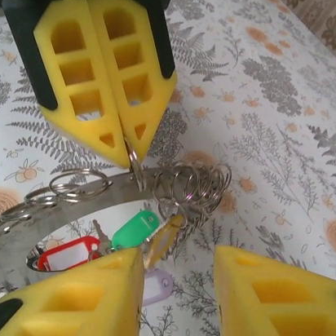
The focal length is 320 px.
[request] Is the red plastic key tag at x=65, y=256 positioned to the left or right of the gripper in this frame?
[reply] Left
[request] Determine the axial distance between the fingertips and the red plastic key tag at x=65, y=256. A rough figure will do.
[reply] 11 centimetres
